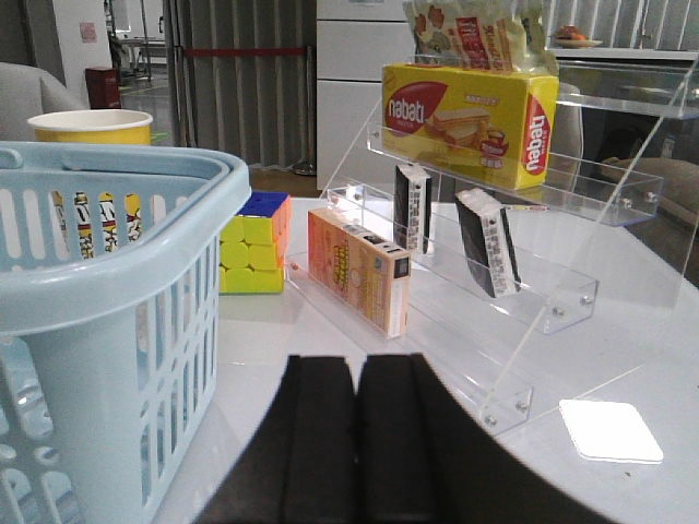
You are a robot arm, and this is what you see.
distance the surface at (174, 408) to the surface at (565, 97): 0.397 m
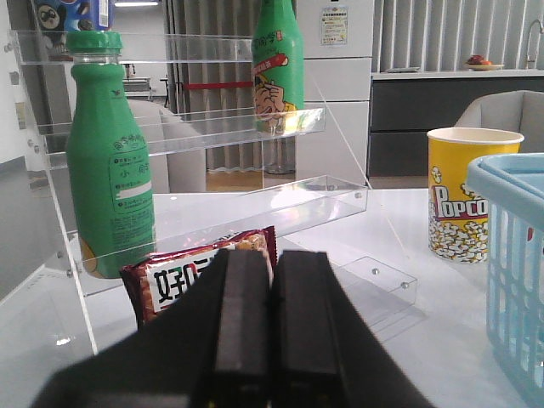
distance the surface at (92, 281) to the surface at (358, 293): 0.312 m
